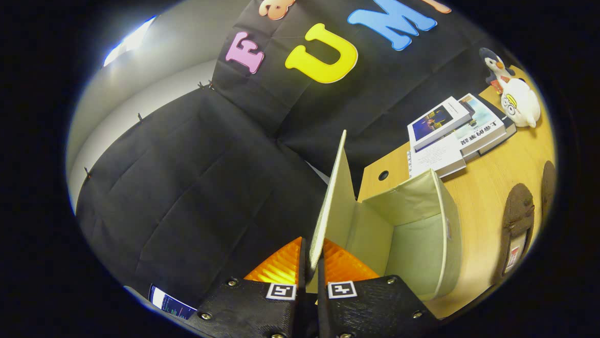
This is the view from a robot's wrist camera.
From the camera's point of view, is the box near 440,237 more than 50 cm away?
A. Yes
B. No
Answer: B.
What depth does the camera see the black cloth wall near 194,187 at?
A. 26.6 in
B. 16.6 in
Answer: A.
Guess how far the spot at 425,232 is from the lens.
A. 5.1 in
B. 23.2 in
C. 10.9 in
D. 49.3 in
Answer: C.
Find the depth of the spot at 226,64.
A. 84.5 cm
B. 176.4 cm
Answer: A.
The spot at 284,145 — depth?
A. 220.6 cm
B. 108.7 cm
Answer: B.
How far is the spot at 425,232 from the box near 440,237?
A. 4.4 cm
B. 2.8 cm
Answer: A.
